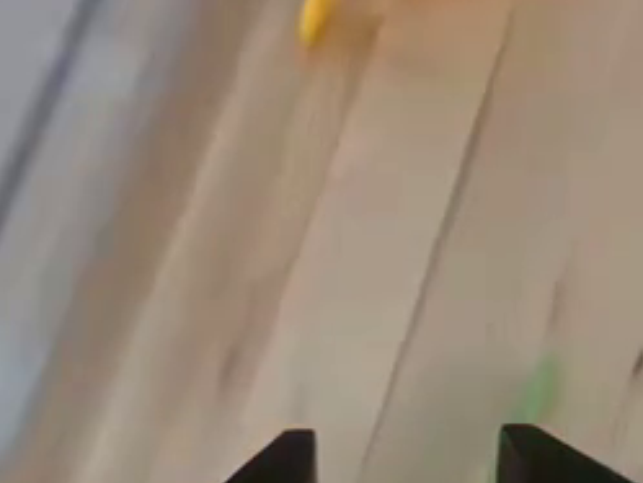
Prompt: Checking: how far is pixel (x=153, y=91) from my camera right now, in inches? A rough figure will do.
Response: 12 inches.

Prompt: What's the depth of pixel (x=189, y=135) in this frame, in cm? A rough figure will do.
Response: 31 centimeters.

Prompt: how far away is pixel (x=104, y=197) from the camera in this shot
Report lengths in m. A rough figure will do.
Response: 0.30 meters.

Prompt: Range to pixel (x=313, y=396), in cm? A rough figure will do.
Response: 28 centimeters.

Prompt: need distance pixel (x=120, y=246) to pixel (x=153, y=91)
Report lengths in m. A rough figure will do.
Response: 0.06 meters.

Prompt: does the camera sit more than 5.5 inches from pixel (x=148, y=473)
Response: Yes.

